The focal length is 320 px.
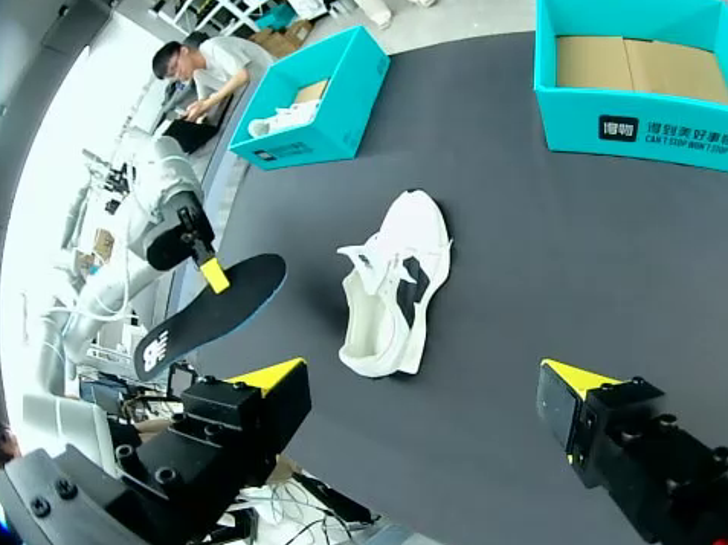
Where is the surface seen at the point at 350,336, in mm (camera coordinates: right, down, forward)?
(-21, 91, 451)

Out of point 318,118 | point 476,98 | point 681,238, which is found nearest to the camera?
point 681,238

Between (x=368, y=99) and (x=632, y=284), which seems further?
(x=368, y=99)

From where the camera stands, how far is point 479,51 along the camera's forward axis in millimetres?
530

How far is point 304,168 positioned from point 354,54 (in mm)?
302

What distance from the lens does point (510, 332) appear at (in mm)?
398

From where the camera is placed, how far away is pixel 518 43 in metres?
0.48

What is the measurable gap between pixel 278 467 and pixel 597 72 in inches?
76.25

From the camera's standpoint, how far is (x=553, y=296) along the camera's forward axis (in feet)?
1.22

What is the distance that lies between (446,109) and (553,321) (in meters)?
0.43

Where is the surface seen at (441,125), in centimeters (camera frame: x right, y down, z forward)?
(13.8, -27.4, 54.1)

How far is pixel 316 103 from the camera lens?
0.65 metres

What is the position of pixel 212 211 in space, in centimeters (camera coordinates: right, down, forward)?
(-55.2, -20.4, 105.1)

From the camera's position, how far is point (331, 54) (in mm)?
699

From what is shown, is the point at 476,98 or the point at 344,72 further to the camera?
the point at 344,72

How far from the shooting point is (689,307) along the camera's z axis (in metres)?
0.25

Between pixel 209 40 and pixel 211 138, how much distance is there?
59.9 cm

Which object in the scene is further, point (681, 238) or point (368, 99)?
point (368, 99)

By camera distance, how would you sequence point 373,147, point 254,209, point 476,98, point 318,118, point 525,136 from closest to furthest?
point 525,136 < point 476,98 < point 318,118 < point 373,147 < point 254,209

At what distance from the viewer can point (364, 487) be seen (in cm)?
47.9

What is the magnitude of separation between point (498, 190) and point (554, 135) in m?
0.12

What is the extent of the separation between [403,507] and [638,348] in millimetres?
433

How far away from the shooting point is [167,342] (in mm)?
345
